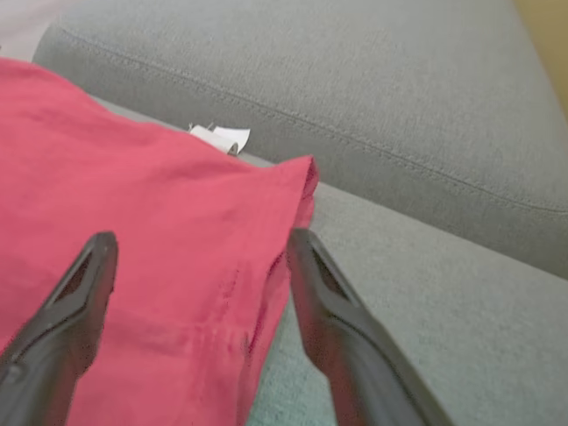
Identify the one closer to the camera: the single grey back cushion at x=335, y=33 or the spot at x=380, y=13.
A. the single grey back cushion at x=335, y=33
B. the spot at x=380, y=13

A

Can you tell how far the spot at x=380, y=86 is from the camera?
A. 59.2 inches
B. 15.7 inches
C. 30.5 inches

B

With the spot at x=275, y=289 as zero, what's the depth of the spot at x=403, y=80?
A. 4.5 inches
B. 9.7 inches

B

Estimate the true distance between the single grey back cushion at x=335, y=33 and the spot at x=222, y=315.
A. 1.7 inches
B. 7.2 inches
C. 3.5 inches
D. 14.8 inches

D

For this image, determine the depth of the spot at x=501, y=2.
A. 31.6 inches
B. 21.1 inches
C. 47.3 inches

A

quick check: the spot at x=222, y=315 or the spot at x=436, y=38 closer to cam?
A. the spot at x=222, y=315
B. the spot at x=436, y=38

A

